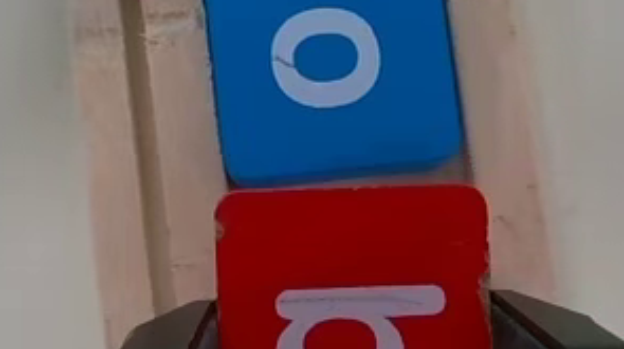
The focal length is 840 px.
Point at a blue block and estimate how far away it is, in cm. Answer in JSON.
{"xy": [331, 39], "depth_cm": 10.8}
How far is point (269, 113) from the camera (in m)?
0.11
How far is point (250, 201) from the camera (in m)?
0.10
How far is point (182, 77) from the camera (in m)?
0.11
